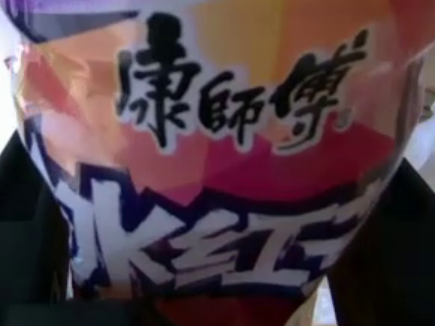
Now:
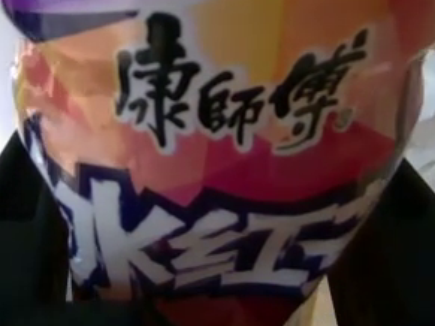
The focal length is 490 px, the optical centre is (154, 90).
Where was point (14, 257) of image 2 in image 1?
on the gripper
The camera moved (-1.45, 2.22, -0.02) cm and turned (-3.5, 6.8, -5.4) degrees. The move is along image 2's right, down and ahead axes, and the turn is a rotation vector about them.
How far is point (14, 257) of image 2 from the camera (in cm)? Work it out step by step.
Match in image 1: it moves with the camera, so can't triangulate
Depth by eye ≈ 7.2 cm
